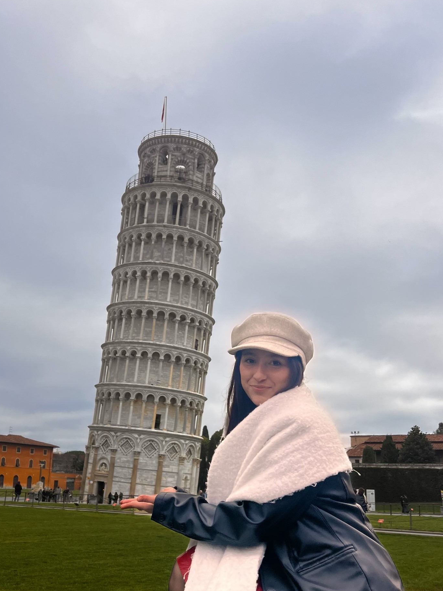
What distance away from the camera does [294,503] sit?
2393 millimetres

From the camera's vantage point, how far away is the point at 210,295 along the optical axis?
62.6m

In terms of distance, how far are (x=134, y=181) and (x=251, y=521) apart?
66081 mm

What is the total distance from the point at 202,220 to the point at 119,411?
922 inches

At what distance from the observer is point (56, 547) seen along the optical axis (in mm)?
14914

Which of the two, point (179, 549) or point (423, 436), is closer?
point (179, 549)

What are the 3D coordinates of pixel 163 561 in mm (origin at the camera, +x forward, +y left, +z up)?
(13728, 1517, -6994)

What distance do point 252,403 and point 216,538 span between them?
1.04m

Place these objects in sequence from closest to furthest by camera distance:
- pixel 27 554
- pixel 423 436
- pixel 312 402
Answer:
1. pixel 312 402
2. pixel 27 554
3. pixel 423 436

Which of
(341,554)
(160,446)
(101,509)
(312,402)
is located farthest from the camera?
(160,446)

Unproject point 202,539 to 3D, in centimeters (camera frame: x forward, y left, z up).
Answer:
(242, 8, -112)

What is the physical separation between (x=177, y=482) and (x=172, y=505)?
54.2 meters

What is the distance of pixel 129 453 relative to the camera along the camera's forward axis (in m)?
54.3

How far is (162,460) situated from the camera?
54292 mm

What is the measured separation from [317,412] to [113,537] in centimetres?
1835

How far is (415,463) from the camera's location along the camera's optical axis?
64849mm

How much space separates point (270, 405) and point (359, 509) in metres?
0.67

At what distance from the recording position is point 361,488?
5113 centimetres

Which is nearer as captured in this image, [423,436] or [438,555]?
[438,555]

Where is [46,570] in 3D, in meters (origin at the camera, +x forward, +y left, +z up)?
(11.36, 3.85, -6.05)

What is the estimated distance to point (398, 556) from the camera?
51.7ft

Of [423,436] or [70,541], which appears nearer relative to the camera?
[70,541]

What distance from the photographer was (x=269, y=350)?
2.96m
